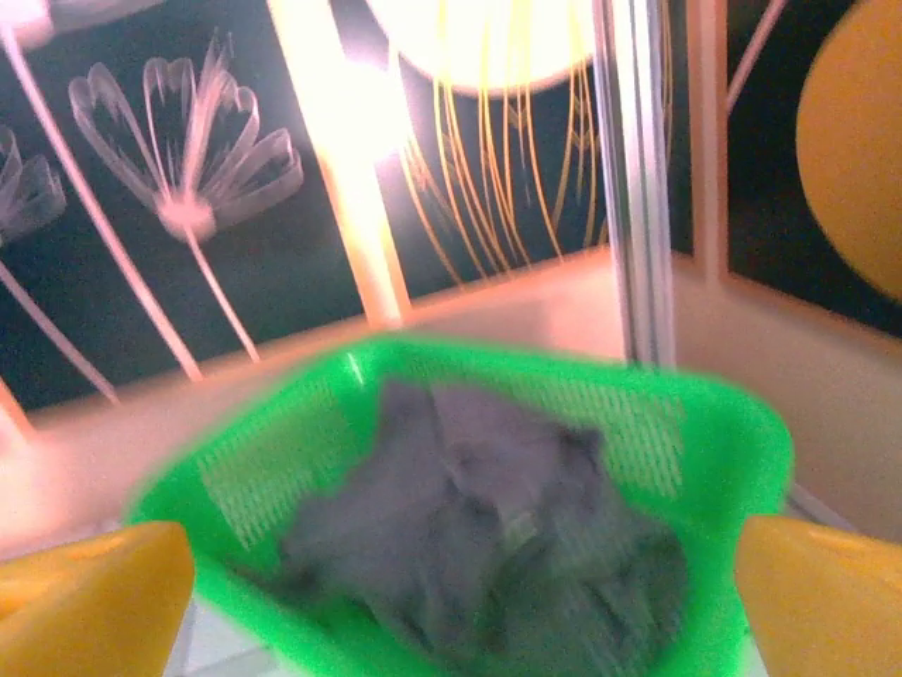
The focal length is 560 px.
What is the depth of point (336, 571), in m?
0.356
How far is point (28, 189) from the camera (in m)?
0.415
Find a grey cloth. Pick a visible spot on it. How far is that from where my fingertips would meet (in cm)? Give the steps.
Where the fingertips would meet: pixel (462, 550), depth ≈ 9.3 cm
Grey cloth: pixel (484, 535), depth ≈ 31.4 cm
Ahead = object depth - fingertip depth = 31.4 - 9.3 = 22.1 cm
Right of the fingertips ≈ 1.7 cm
Down from the fingertips ≈ 7.3 cm
Straight-line distance = √(ahead² + right² + down²) = √(22.1² + 1.7² + 7.3²) = 23.3 cm
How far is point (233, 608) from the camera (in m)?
0.273
